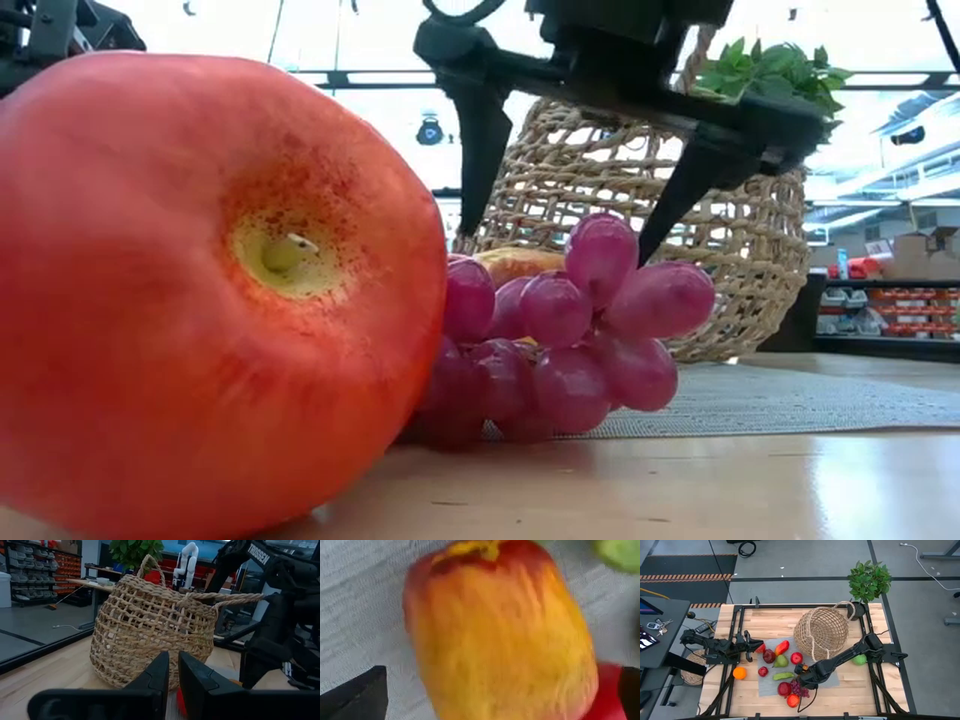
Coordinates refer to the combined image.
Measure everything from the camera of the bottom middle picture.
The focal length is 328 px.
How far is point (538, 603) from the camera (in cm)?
10.7
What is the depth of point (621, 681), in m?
0.108
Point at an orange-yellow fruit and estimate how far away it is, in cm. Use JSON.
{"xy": [498, 641], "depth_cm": 10.5}
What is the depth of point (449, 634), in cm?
10.4
